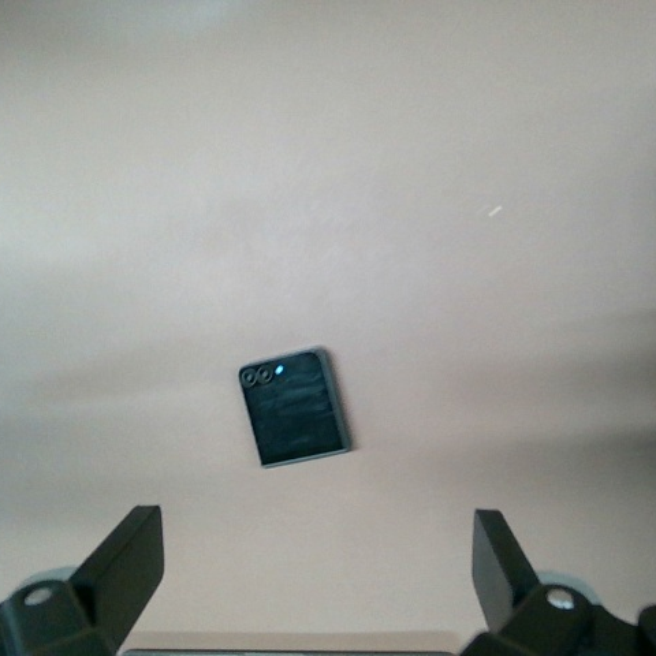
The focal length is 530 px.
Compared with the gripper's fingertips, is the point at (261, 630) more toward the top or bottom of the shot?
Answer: The point at (261, 630) is nearer the bottom of the shot than the gripper's fingertips.
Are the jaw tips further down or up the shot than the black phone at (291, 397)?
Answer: The jaw tips are further down in the shot.
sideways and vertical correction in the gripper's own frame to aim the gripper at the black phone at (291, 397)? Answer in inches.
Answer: It's 1.5in left and 0.9in down.
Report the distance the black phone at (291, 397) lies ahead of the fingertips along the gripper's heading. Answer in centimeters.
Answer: 25.5cm from the fingertips.
